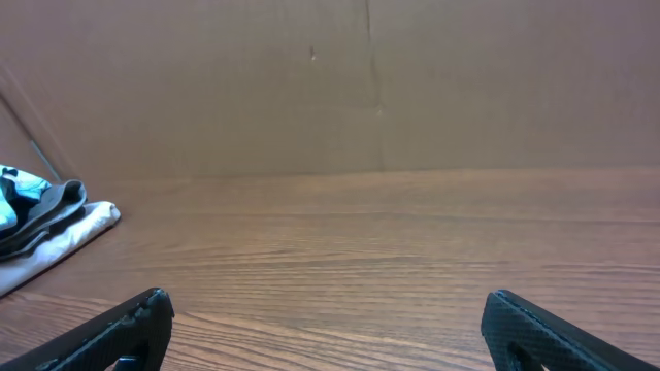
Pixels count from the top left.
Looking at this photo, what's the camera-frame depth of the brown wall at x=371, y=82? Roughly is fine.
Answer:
0.57 meters
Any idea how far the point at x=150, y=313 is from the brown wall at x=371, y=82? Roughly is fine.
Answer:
0.54 meters
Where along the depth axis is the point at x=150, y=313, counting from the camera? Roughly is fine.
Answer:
0.08 meters
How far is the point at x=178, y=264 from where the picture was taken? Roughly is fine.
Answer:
0.46 meters
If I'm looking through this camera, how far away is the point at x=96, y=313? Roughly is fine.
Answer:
0.39 meters
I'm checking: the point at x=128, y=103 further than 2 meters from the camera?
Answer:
nope
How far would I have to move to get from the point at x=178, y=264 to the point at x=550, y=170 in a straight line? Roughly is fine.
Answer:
0.59 meters
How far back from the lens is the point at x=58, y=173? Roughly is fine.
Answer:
0.91 meters
